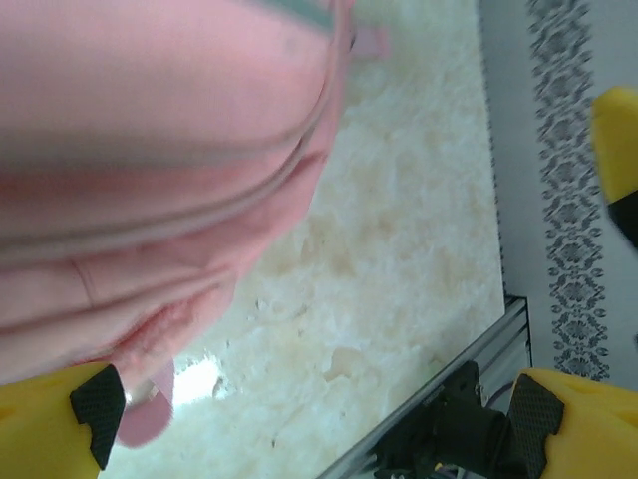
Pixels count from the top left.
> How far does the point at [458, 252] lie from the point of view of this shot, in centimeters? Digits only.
46.7
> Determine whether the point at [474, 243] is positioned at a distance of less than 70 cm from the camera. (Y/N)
Y
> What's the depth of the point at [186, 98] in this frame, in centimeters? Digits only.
13.1
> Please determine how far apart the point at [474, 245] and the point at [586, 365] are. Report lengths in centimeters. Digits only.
29.1
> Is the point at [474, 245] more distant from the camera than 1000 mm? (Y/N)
N
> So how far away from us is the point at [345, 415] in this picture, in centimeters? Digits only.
32.0
